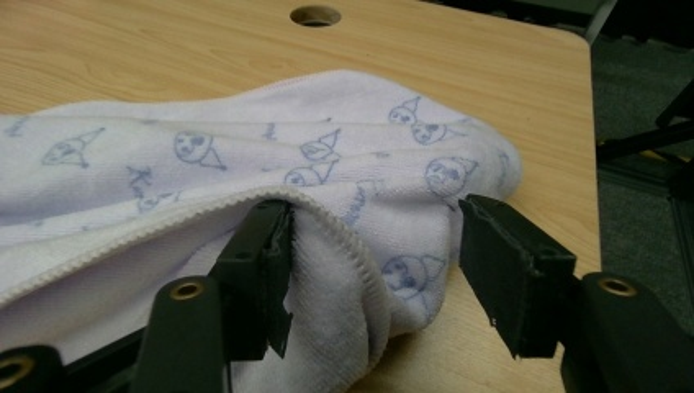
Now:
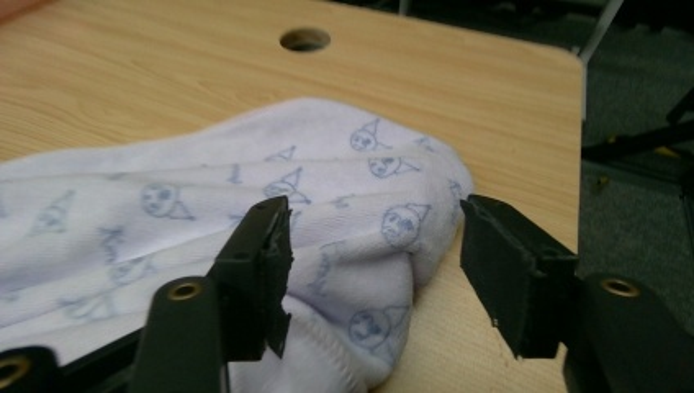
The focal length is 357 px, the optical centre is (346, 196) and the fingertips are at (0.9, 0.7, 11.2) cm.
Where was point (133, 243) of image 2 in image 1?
[161, 186]
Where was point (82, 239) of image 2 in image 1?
[109, 176]
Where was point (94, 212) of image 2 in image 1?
[124, 150]
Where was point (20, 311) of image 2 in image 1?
[43, 233]
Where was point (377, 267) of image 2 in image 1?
[415, 213]
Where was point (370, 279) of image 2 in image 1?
[407, 223]
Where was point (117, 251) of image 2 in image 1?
[144, 192]
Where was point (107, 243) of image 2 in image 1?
[134, 183]
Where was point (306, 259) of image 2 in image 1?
[340, 191]
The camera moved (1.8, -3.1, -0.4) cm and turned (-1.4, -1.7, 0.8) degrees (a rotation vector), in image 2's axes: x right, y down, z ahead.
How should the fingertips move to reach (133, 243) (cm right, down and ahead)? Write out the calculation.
Same point in image 1: (161, 186)
Lens distortion: small
With the camera's turn undone = (161, 186) rotated by (1.4, 1.7, -0.8) degrees = (174, 180)
Shift in y = 180 − 243 = -63 px
Pixels from centre = 180 − 196 = -16 px
Depth = (focal length × move down − pixels from centre × move ahead) ÷ shift = (357 × (-3.1) − (-16) × (-0.4)) ÷ (-63) = (-1106.7 − 6.4) ÷ (-63) = -1113.1 ÷ (-63) = 17.7 cm
Right of the camera = (x − centre x) × depth ÷ focal length = (133 − 346) × 17.7 ÷ 357 = -10.6 cm
Down from the camera = (y − centre y) × depth ÷ focal length = (243 − 196) × 17.7 ÷ 357 = 2.3 cm
Offset = (right, down, depth) − fingertips = (-10.6, 2.3, 17.7) − (0.9, 0.7, 11.2) = (-11.5, 1.6, 6.5) cm
Would the fingertips close on that exact spot? no
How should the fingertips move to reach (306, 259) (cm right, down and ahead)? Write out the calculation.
Same point in image 1: (340, 191)
Lens distortion: small
With the camera's turn undone = (340, 191) rotated by (1.4, 1.7, -0.8) degrees = (350, 182)
Shift in y = 182 − 259 = -77 px
Pixels from centre = 182 − 196 = -14 px
Depth = (focal length × move down − pixels from centre × move ahead) ÷ shift = (357 × (-3.1) − (-14) × (-0.4)) ÷ (-77) = (-1106.7 − 5.6) ÷ (-77) = -1112.3 ÷ (-77) = 14.4 cm
Right of the camera = (x − centre x) × depth ÷ focal length = (306 − 346) × 14.4 ÷ 357 = -1.6 cm
Down from the camera = (y − centre y) × depth ÷ focal length = (259 − 196) × 14.4 ÷ 357 = 2.5 cm
Offset = (right, down, depth) − fingertips = (-1.6, 2.5, 14.4) − (0.9, 0.7, 11.2) = (-2.5, 1.8, 3.2) cm
Would the fingertips close on that exact spot? no
